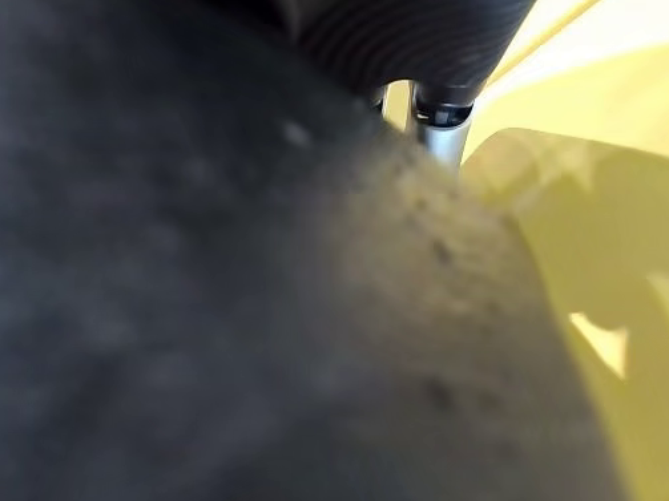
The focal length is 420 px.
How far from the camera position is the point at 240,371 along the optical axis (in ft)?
0.14

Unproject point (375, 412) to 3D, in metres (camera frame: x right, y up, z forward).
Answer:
(0.005, -0.018, 0.046)

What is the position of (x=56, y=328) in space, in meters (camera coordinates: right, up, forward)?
(-0.025, -0.007, 0.037)

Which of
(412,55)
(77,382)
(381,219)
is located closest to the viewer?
(77,382)

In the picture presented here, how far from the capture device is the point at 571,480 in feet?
0.18

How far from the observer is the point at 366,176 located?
0.06 m

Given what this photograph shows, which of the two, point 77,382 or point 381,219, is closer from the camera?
point 77,382

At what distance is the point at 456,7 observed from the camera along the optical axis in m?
0.07

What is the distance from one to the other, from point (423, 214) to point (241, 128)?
0.098ft

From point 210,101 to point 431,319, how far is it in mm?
40

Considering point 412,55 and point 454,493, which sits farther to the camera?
point 412,55

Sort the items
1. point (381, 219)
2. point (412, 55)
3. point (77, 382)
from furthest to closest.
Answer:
point (412, 55), point (381, 219), point (77, 382)

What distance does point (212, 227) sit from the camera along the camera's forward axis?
1.83 inches

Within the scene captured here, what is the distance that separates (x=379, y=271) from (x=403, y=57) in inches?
1.82

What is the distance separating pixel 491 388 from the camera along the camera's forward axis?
0.06m

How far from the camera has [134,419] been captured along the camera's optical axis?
1.43 inches

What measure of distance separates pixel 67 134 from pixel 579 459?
0.253ft

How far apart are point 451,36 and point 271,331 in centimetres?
6.3

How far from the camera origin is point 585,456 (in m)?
0.06

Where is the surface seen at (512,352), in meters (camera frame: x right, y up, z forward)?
(0.027, -0.016, 0.063)

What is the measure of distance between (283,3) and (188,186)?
35 millimetres

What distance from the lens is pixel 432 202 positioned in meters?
0.07

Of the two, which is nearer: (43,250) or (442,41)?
(43,250)
